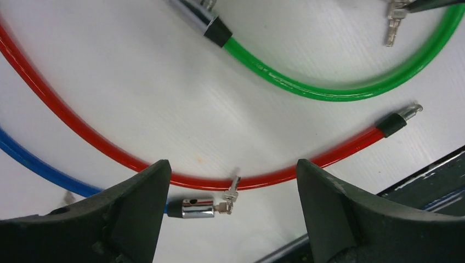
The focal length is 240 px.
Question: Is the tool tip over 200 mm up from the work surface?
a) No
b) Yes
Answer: a)

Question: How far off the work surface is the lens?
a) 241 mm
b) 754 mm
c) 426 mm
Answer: a)

